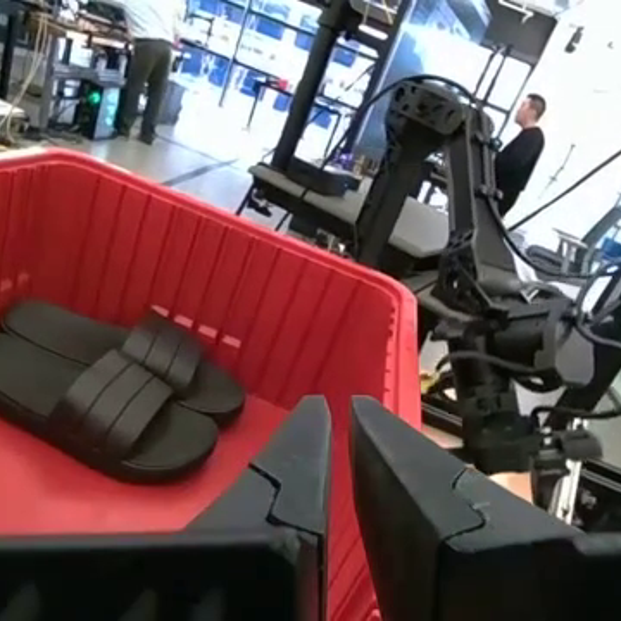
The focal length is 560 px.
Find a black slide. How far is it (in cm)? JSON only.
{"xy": [100, 407], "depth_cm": 50.0}
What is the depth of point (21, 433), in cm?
50.7
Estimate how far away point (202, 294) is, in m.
0.653
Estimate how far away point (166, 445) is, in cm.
52.9
